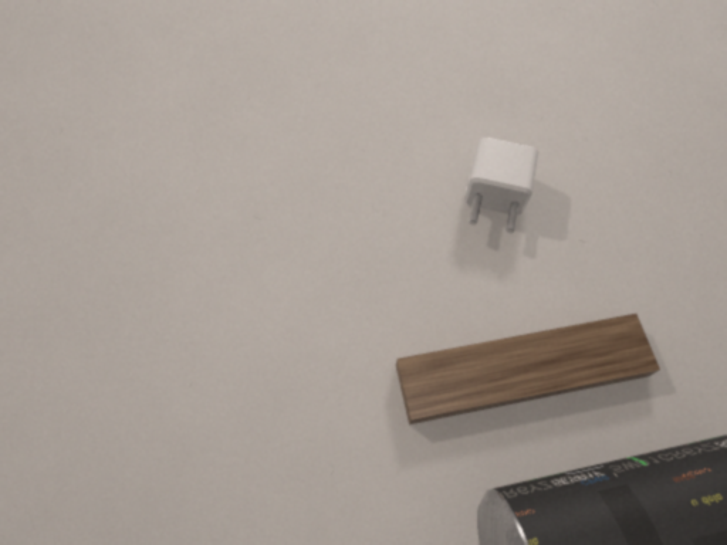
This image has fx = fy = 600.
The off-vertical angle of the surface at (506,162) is 90°.
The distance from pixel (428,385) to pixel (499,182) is 10.8 cm.
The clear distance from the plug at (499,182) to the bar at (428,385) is 5.3 cm.
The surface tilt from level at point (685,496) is 29°.
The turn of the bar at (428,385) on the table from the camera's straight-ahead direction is 77°.
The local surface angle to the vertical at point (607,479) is 35°.
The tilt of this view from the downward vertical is 25°.
